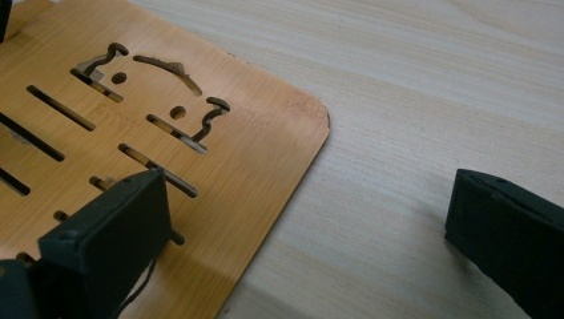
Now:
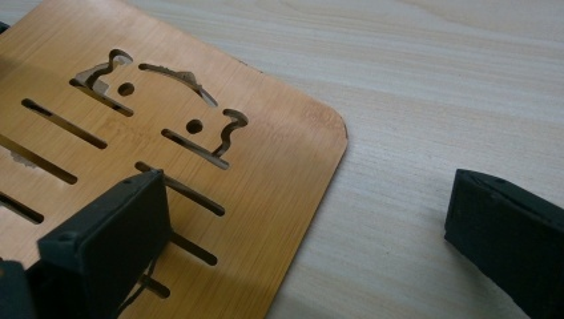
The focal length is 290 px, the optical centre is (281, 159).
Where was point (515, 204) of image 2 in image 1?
on the gripper
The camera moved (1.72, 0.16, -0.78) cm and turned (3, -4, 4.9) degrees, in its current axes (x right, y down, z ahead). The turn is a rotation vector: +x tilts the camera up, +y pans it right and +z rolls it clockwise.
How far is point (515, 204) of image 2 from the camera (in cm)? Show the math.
Same point in image 1: it moves with the camera, so can't triangulate
Estimated depth: about 6.5 cm
